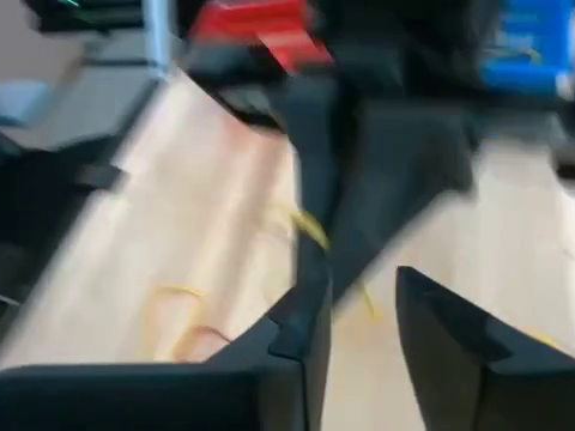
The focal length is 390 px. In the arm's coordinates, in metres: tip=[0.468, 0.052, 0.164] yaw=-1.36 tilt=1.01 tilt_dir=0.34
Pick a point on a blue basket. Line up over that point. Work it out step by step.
Blue basket: at (548, 25)
Spot straight below the gripper: (397, 402)
Error right in the image ≈ 0.170 m
Error up in the image ≈ 0.304 m
Image right, in the arm's axes = (cos(yaw), sin(yaw)) = (cos(-1.36), sin(-1.36)) = (0.209, -0.978)
Image up, in the arm's axes = (-sin(yaw), cos(yaw)) = (0.978, 0.209)
Move = error right × image right + error up × image up = 0.170 × (0.209, -0.978) + 0.304 × (0.978, 0.209) = (0.333, -0.103) m
New position = tip + move = (0.468, 0.052) + (0.333, -0.103) = (0.801, -0.051) m
Distance to move = √(0.333² + (-0.103)²) = 0.349 m
Already lined up (within 0.02 m)? 0.349 ≥ 0.02, so no
